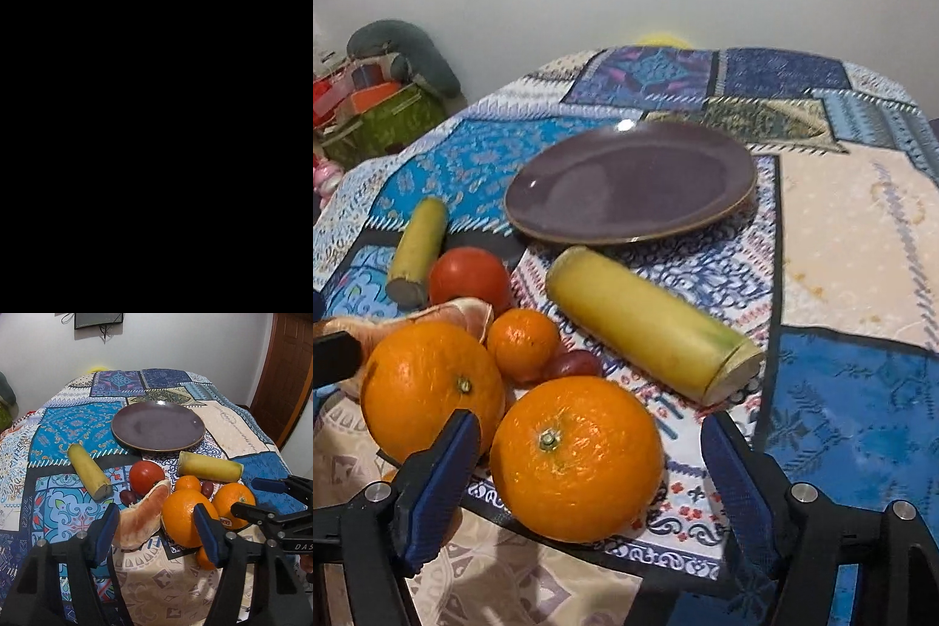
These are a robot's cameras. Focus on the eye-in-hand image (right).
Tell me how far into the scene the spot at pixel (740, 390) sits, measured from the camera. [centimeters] Approx. 16.8 cm.
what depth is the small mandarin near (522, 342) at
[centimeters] Approx. 17.1 cm.
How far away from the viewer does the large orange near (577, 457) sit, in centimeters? Approx. 11.2 cm.
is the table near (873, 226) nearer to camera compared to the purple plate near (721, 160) Yes.
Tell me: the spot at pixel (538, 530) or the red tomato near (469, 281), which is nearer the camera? The spot at pixel (538, 530).
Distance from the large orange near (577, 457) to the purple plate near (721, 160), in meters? Approx. 0.251 m.
